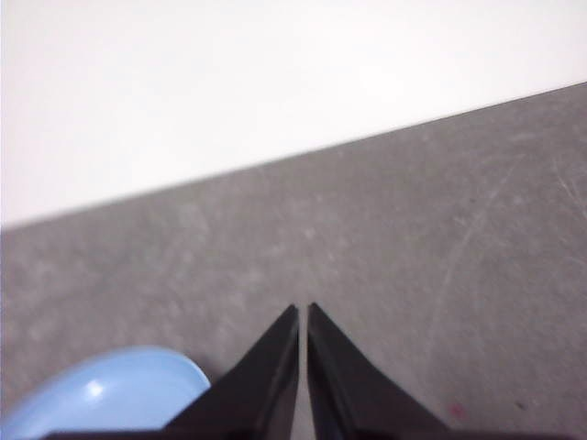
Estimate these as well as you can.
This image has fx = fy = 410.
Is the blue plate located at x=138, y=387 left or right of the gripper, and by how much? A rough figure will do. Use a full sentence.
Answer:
Relative to the jaws, the side-to-side position of the blue plate located at x=138, y=387 is 0.13 m left.
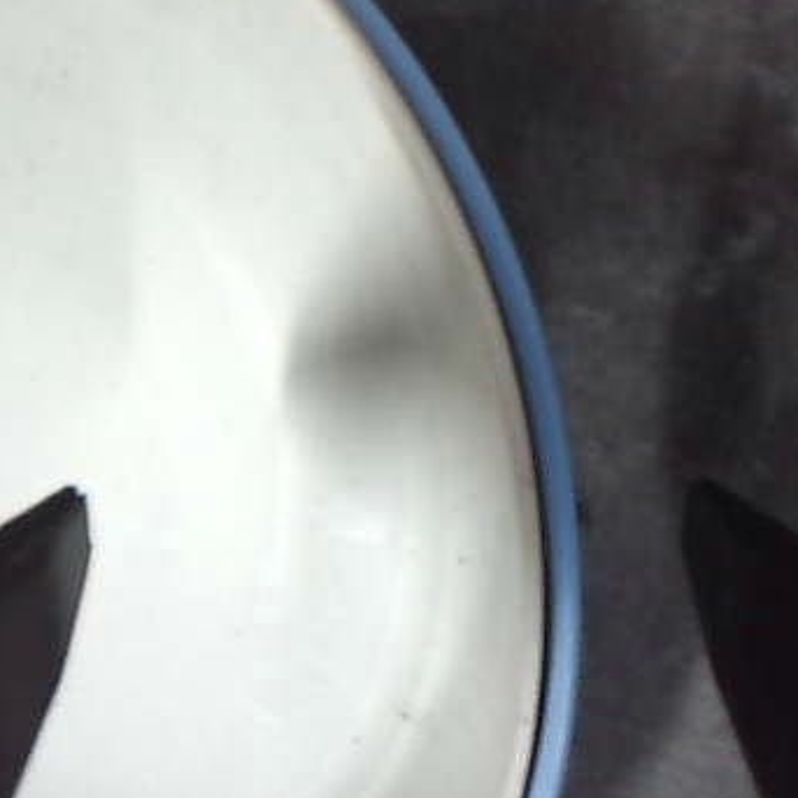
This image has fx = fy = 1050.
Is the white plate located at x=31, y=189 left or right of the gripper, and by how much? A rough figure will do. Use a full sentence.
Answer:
Relative to the jaws, the side-to-side position of the white plate located at x=31, y=189 is 0.06 m left.
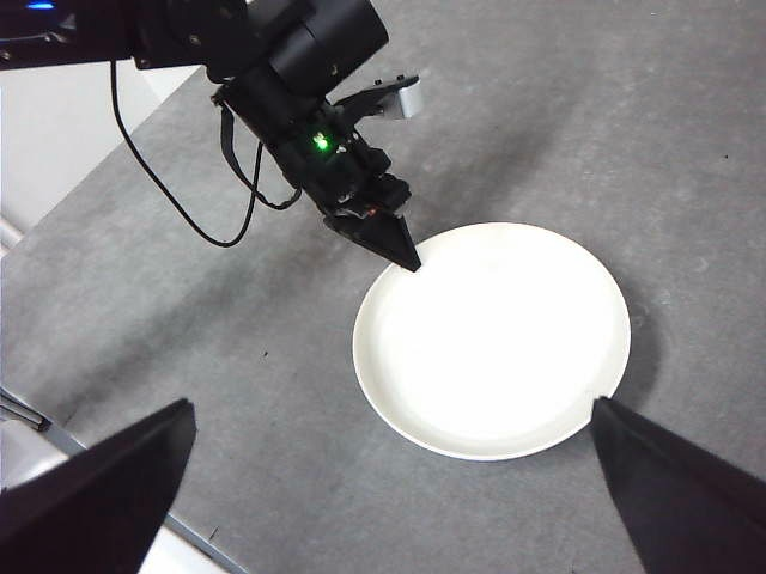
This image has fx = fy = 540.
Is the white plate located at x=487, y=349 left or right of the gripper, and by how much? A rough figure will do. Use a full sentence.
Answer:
Relative to the jaws, the side-to-side position of the white plate located at x=487, y=349 is 0.08 m right.
